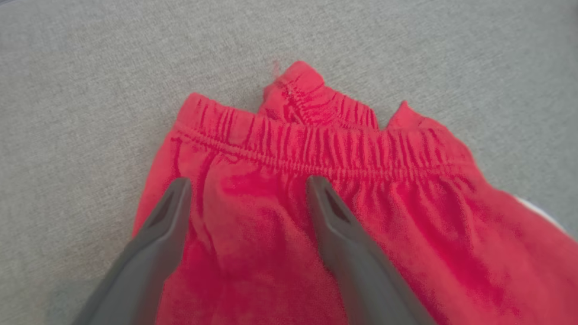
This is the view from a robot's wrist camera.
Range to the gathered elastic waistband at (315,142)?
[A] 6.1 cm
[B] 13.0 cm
[B]

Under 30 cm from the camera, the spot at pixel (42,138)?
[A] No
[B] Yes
[B]

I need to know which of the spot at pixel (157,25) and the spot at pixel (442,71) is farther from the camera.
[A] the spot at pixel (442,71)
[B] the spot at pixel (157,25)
[A]

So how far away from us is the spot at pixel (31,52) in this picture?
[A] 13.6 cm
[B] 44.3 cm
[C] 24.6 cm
[A]

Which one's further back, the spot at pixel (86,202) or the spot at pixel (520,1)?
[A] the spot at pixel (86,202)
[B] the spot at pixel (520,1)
[B]

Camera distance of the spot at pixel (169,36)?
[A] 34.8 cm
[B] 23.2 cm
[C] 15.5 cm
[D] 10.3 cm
[C]

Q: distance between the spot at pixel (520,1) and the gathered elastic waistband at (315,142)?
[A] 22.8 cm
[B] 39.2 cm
[A]

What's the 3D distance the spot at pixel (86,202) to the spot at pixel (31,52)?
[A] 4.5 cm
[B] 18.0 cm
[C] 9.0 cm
[C]

